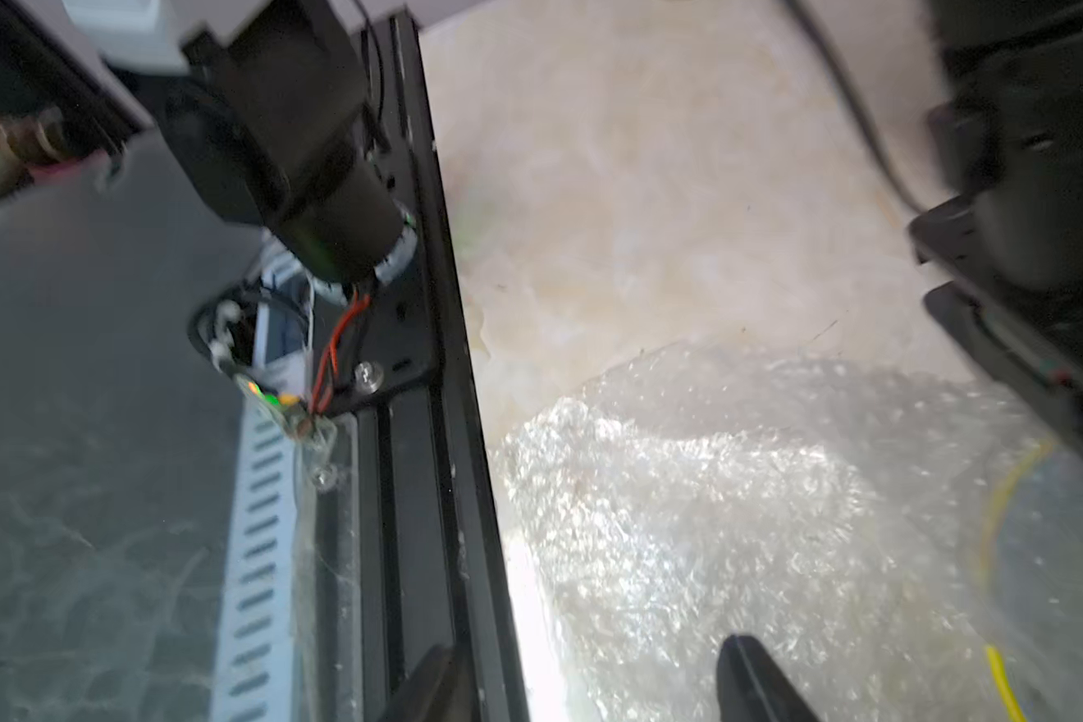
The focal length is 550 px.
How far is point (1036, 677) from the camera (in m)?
0.173
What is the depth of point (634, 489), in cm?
24.0
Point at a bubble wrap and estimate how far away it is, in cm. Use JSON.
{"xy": [730, 490], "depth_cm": 22.9}
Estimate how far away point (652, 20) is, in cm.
43.1
